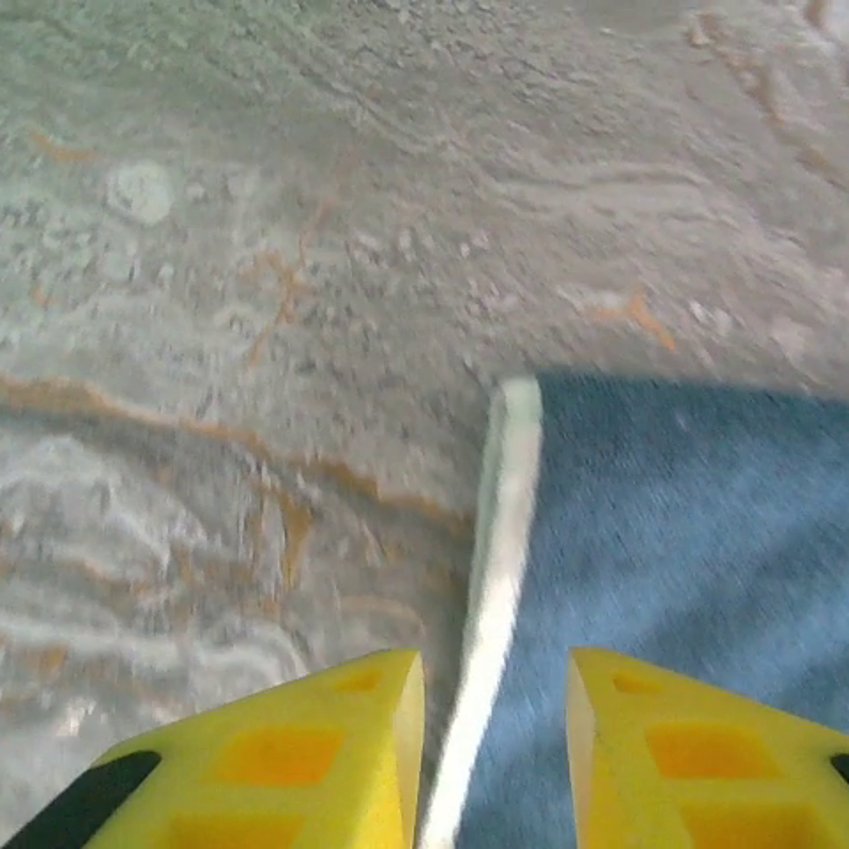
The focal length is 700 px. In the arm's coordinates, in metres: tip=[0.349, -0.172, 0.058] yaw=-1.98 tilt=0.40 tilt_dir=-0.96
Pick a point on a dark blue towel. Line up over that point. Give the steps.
Dark blue towel: at (759, 566)
Where the gripper would land: (445, 579)
Gap right in the picture ≈ 0.061 m
Gap up in the picture ≈ 0.002 m
Picture right, in the arm's axes = (cos(yaw), sin(yaw)) = (cos(-1.98), sin(-1.98)) = (-0.398, -0.917)
Picture up, in the arm's axes = (-sin(yaw), cos(yaw)) = (0.917, -0.398)
Move = gap right * picture right + gap up * picture up = 0.061 * (-0.398, -0.917) + 0.002 * (0.917, -0.398) = (-0.022, -0.057) m
Goal = tip + move = (0.349, -0.172) + (-0.022, -0.057) = (0.327, -0.229) m
Distance to move = sqrt((-0.022)^2 + (-0.057)^2) = 0.061 m
Lined up to begin with (within 0.02 m)? 0.061 >= 0.02, so no
